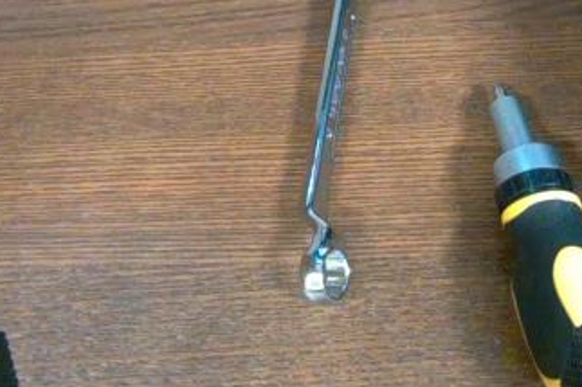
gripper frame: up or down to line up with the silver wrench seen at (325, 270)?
Down.
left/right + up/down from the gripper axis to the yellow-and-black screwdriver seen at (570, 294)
Right: 7.6 cm / down: 3.2 cm.
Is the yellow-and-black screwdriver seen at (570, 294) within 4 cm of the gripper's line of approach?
Nope.
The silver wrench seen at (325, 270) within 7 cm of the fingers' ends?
Nope.
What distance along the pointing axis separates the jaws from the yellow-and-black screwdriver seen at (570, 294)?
5.5 cm.
